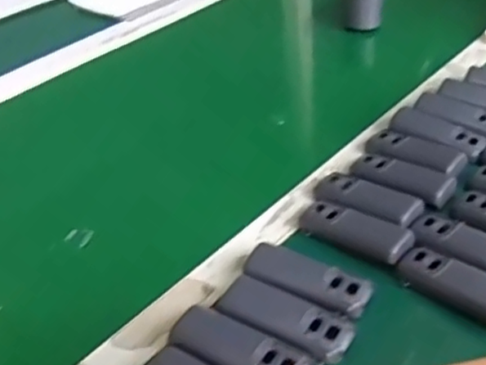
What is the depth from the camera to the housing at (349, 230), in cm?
58.6
